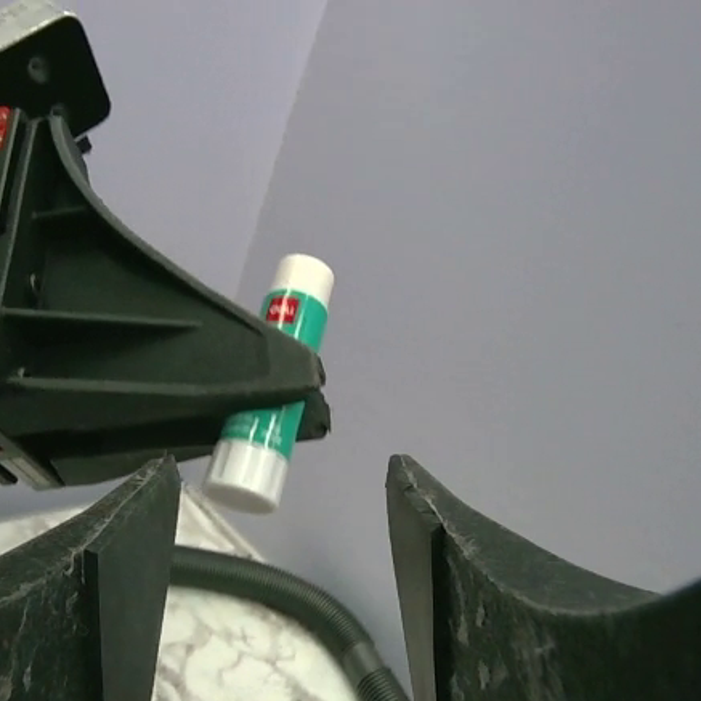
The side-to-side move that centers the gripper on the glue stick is 0.3 in left.
